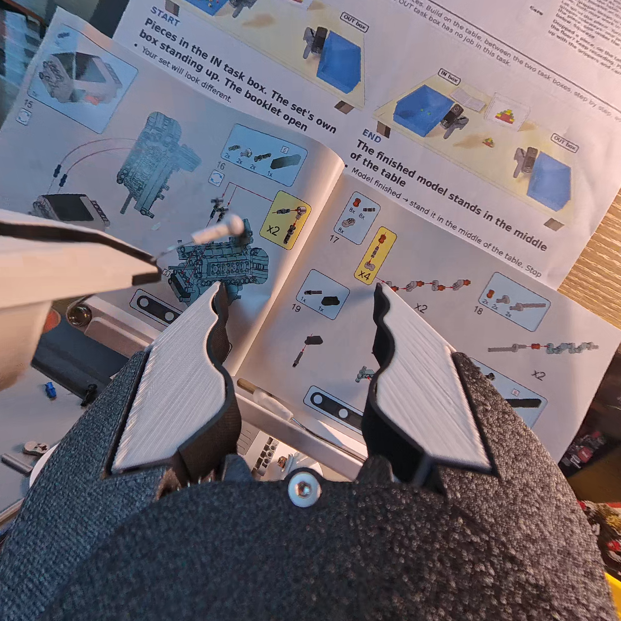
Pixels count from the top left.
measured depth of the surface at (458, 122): 15.3 centimeters
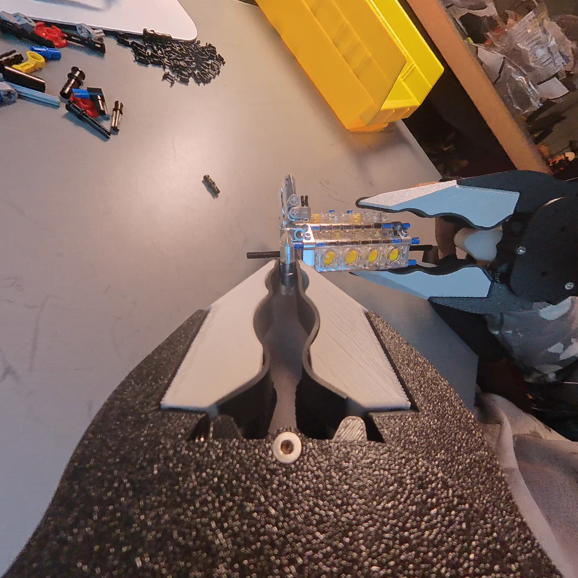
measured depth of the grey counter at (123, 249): 14.8 centimeters
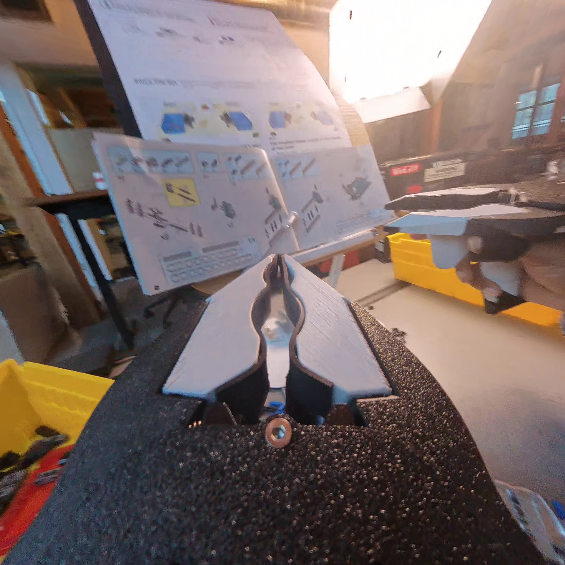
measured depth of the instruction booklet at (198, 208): 22.6 centimeters
